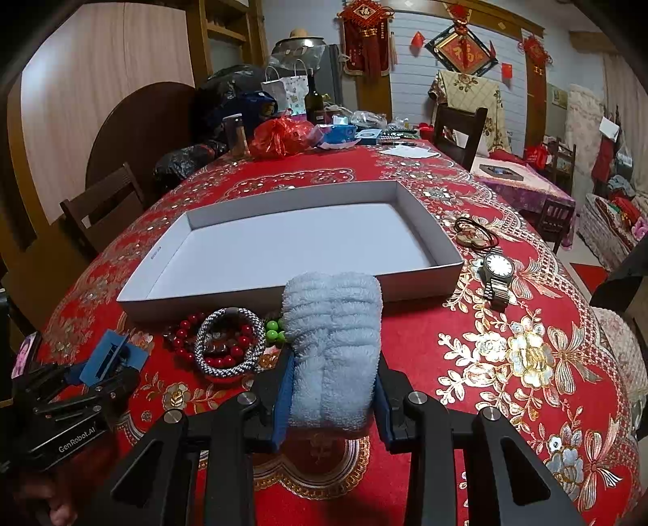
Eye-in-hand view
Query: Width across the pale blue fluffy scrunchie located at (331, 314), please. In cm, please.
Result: approx. 3.8 centimetres
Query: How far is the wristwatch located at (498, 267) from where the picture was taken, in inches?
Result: approx. 8.1 inches
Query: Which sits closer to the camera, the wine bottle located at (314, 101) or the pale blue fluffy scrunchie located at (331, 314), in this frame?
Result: the pale blue fluffy scrunchie
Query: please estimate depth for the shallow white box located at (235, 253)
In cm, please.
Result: approx. 29.0 centimetres
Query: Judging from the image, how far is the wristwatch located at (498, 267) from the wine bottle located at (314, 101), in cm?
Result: approx. 97.7 centimetres
